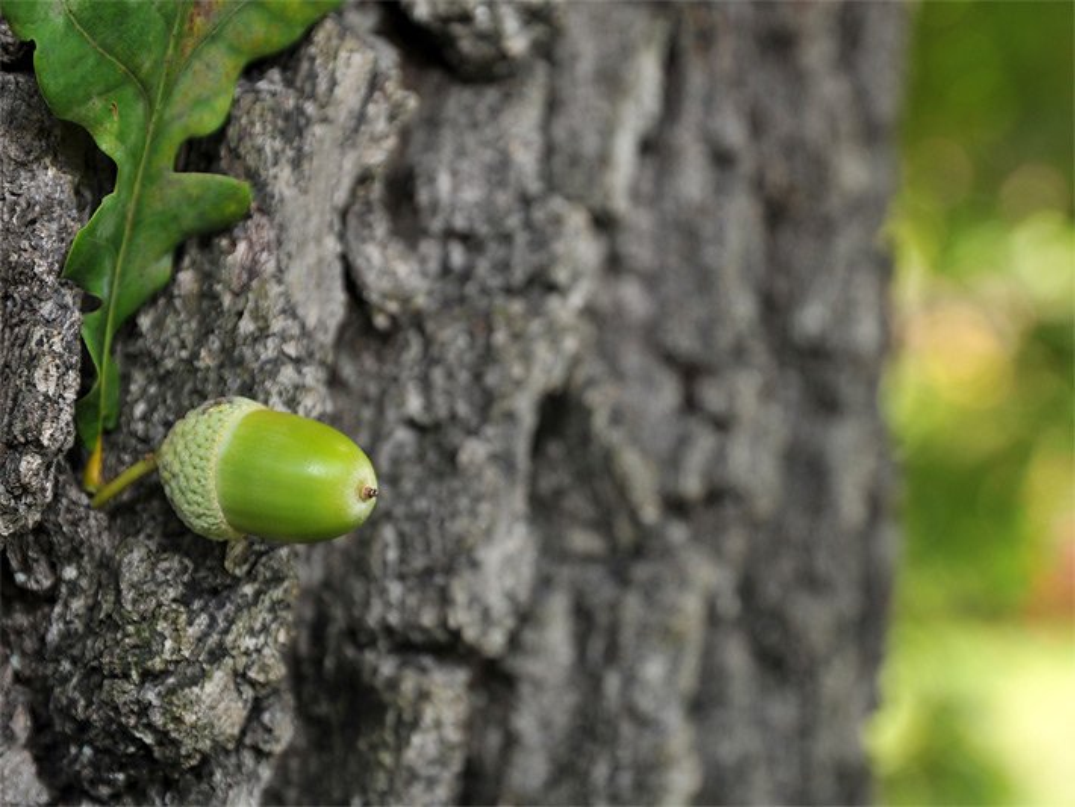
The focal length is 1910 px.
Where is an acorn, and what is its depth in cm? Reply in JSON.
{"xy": [261, 476], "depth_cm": 21.2}
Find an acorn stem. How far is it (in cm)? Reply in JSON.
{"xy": [124, 480], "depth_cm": 22.6}
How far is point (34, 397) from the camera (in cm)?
21.9
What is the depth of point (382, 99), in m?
0.246
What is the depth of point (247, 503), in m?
0.213
